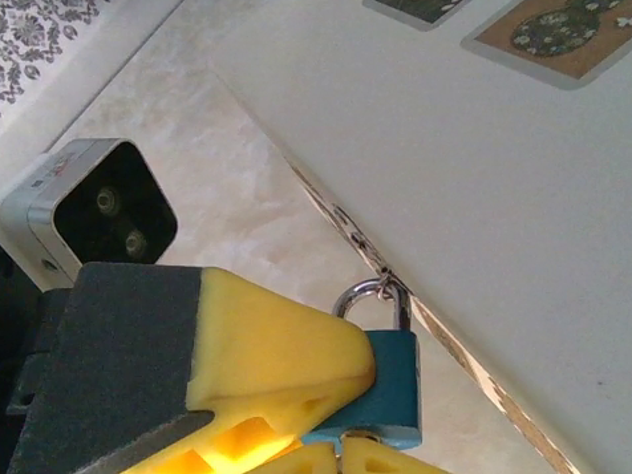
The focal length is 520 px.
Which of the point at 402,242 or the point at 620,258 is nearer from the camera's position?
the point at 620,258

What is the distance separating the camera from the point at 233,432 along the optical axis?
0.313 feet

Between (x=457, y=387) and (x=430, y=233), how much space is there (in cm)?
9.5

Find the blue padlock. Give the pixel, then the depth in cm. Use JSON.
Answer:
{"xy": [389, 384], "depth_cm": 10.2}

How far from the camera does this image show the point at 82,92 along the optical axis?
23.97 inches

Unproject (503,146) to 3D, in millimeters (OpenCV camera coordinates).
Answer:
(38, -18, 106)

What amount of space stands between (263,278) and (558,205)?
18.2 centimetres

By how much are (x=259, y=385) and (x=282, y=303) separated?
0.83 inches

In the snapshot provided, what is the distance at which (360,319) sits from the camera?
215mm

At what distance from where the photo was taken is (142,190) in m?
0.175

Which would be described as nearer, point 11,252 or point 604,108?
point 604,108

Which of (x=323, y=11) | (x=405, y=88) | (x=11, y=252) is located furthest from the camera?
(x=323, y=11)

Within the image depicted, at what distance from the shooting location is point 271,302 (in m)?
0.107

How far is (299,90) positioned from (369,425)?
99mm

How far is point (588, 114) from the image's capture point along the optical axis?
102mm

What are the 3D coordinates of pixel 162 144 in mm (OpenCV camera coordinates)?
(-116, -70, 405)

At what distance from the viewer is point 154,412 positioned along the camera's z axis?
8.6 centimetres

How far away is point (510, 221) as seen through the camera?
0.314 ft
